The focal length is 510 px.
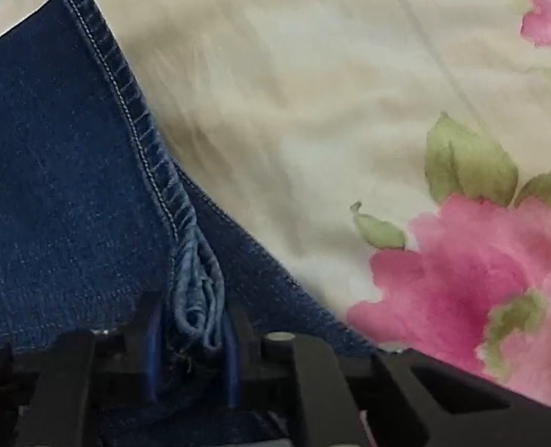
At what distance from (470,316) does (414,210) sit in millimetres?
48

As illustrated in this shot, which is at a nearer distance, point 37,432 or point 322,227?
point 37,432

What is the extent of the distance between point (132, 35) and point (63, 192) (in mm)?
107

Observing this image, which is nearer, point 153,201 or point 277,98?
point 153,201

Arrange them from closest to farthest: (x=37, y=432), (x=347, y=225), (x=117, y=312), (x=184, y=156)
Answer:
(x=37, y=432) → (x=117, y=312) → (x=347, y=225) → (x=184, y=156)

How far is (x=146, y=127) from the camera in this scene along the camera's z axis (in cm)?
19.8

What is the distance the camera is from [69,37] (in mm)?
198

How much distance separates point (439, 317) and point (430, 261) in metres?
0.02

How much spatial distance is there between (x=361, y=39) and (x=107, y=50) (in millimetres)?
122

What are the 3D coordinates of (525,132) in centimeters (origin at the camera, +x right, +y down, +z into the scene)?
(11.1, -3.8, 20.6)

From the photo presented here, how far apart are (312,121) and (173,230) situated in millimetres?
79

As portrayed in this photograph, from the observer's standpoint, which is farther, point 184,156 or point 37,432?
point 184,156

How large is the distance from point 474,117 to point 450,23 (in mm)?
63

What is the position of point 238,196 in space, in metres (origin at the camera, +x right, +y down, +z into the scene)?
(-0.015, -0.011, 0.214)

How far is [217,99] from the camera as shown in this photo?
23.3 cm

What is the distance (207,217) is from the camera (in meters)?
0.19

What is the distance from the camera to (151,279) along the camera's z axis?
0.594ft

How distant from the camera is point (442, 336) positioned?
18.3 cm

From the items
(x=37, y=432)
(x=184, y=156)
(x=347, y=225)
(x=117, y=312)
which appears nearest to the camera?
(x=37, y=432)

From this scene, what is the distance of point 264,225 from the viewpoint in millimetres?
208

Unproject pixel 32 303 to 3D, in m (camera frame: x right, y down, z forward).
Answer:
(-0.087, 0.031, 0.173)

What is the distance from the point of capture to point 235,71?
23.7 centimetres

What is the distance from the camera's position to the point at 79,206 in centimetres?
18.9
